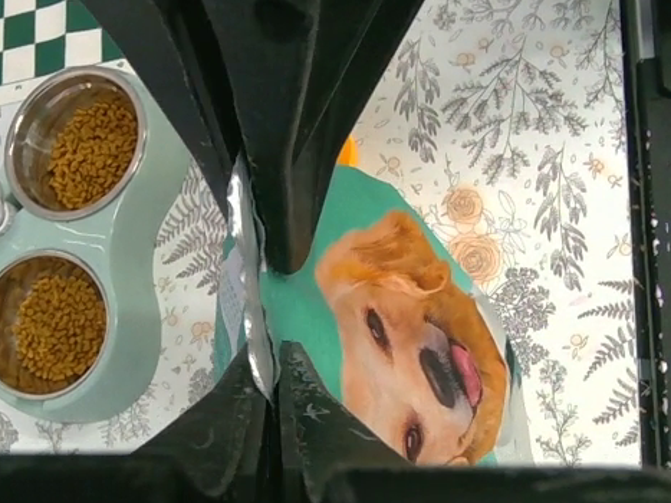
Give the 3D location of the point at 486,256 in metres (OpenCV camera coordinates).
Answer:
(0.111, 0.004, 0.470)

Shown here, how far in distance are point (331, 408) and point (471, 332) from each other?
0.150m

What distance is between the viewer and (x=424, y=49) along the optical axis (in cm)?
51.4

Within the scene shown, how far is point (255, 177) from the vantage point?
12.1 cm

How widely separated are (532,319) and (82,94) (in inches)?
16.25

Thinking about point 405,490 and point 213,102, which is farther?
point 213,102

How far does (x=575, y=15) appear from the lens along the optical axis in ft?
1.631

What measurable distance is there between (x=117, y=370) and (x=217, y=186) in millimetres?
380

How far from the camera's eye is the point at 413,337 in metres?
0.210

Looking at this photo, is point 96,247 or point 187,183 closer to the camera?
point 96,247

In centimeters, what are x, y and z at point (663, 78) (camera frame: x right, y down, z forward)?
(23.4, -12.4, 46.7)

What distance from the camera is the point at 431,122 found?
0.500 m

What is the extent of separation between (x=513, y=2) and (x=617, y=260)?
0.219 m

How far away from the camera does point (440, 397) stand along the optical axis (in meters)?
0.216

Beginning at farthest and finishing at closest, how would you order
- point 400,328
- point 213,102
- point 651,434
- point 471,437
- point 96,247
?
point 96,247 > point 651,434 > point 471,437 > point 400,328 > point 213,102

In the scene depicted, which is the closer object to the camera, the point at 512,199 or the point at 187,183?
the point at 512,199

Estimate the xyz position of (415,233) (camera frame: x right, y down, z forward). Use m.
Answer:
(0.027, -0.006, 0.217)

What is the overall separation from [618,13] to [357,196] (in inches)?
15.45

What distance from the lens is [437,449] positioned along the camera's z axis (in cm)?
20.7

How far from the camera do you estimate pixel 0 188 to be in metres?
0.493

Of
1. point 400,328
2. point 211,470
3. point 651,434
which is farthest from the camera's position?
point 651,434

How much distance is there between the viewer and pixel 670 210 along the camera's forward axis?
45.3 centimetres

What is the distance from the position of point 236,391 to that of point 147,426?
0.423 metres
